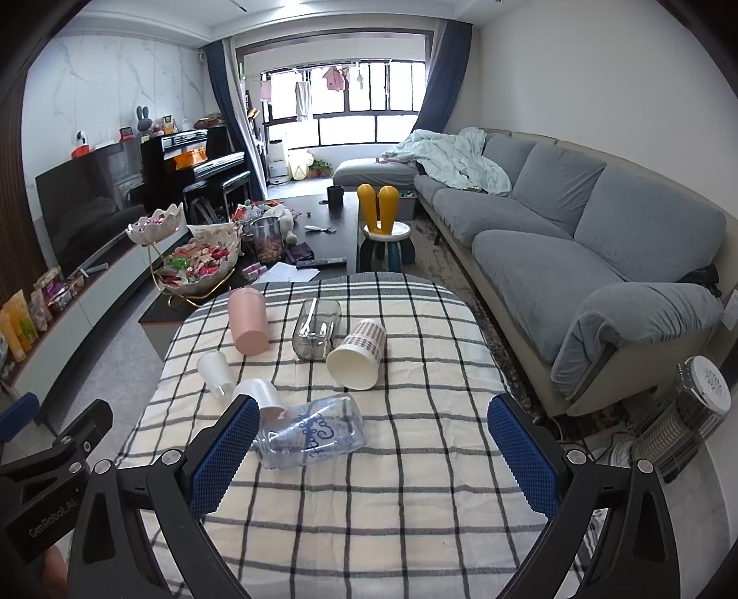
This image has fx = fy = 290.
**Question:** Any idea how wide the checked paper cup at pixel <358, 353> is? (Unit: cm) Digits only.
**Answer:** 6.1

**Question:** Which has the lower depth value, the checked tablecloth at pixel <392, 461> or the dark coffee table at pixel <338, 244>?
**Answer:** checked tablecloth

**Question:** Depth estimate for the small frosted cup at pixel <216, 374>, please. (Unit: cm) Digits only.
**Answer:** 35.9

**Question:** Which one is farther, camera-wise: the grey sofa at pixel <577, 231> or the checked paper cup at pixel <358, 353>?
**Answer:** grey sofa

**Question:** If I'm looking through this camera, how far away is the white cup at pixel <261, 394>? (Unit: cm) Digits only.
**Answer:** 31.4

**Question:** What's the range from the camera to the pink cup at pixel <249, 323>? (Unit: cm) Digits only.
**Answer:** 42.5

